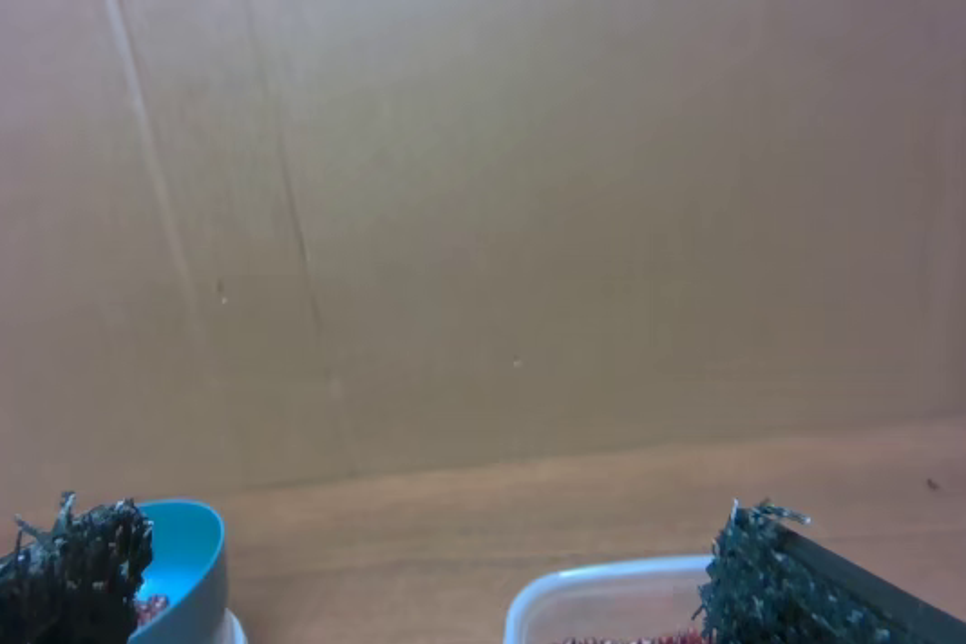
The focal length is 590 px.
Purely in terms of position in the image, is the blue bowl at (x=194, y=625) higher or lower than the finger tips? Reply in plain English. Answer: In the image, the blue bowl at (x=194, y=625) appears lower than the finger tips.
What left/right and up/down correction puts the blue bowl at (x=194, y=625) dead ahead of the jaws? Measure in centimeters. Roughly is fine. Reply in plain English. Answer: Shift 14 cm to the left and 23 cm down.
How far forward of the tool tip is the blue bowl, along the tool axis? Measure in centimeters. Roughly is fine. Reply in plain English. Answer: That'd be 17 cm.
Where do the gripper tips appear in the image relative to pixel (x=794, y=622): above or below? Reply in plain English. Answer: The gripper tips appear above pixel (x=794, y=622) in the image.
